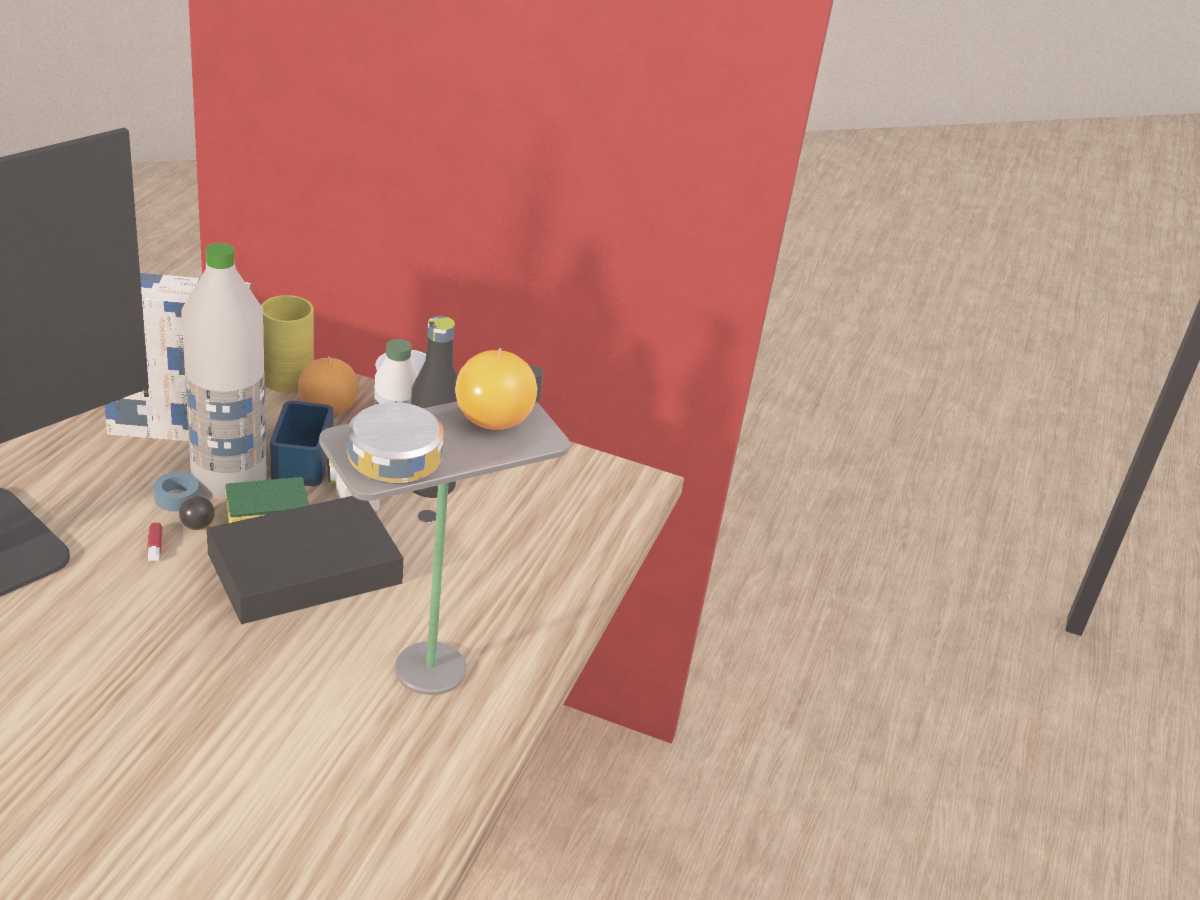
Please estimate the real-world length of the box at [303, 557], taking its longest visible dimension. ~0.19 m
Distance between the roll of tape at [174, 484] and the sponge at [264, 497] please ~0.12 m
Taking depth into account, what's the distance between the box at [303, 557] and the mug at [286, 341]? ~0.38 m
